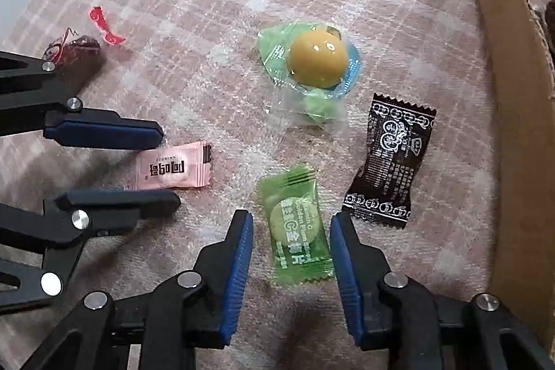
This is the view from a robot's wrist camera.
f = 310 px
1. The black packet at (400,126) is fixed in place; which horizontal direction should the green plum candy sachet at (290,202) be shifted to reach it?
Right.
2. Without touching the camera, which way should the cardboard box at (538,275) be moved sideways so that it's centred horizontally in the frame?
Left.
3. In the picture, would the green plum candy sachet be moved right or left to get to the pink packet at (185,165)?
Left.
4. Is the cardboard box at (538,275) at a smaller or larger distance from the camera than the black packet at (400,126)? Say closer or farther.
Closer.
